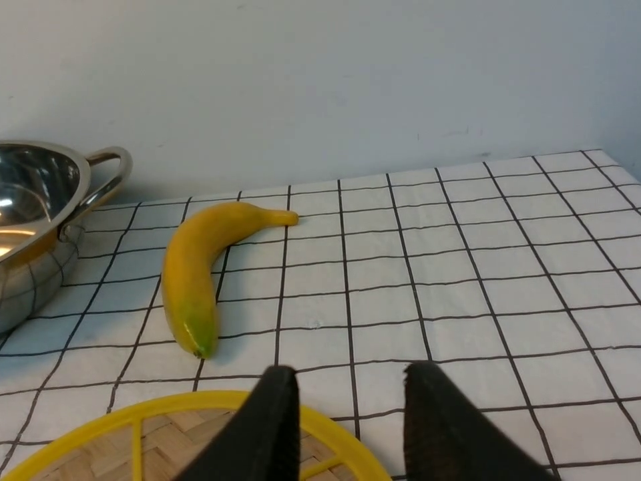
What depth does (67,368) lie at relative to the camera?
39.4 centimetres

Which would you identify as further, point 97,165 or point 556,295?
point 97,165

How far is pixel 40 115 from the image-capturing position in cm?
55.5

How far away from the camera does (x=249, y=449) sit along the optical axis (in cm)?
8.4

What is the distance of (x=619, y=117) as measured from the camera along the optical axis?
57.9 cm

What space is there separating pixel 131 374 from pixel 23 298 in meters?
0.10

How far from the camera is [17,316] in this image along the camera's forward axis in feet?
1.40

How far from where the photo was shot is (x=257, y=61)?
1.755ft

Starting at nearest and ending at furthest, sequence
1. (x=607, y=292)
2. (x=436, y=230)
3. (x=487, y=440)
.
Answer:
1. (x=487, y=440)
2. (x=607, y=292)
3. (x=436, y=230)

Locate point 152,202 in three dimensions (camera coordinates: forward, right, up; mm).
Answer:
(594, -164, 37)

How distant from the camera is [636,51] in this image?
1.776 feet

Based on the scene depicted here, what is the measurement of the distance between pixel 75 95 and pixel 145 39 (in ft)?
0.28

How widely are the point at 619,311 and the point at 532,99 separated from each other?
25.2cm

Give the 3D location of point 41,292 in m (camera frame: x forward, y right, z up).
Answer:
(0.439, -0.200, -0.038)

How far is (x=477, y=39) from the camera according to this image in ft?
1.74

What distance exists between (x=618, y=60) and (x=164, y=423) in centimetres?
49.0

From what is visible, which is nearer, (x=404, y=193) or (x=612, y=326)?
(x=612, y=326)

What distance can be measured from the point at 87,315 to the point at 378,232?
0.23 meters

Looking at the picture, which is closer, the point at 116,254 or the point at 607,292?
the point at 607,292

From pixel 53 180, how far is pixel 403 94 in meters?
0.31

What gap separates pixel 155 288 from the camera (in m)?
0.46

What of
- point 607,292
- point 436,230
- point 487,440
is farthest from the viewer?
point 436,230

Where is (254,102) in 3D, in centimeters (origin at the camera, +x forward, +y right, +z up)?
(55.6, -6.1, 12.6)
